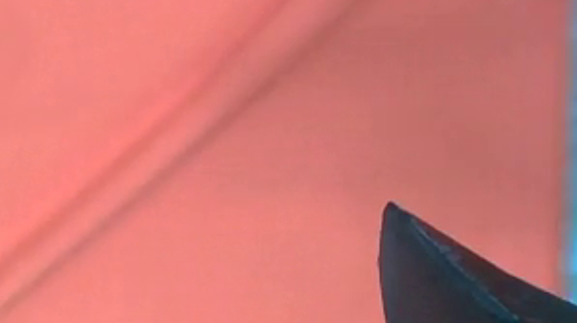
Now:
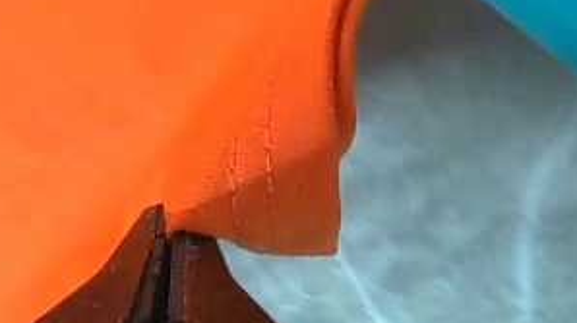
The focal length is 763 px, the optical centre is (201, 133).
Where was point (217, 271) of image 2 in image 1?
on the gripper
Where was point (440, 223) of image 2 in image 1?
out of view
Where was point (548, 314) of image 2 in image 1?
out of view
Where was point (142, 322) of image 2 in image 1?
on the gripper
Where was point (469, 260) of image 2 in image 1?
out of view
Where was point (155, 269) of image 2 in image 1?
on the gripper
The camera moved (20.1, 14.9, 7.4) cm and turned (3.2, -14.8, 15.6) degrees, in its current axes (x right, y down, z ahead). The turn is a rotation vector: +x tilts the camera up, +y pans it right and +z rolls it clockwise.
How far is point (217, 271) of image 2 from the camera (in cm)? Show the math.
In image 1: it moves with the camera, so can't triangulate
Depth ≈ 10.7 cm
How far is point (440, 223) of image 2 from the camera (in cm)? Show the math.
In image 1: out of view, so can't triangulate
Depth ≈ 18.8 cm
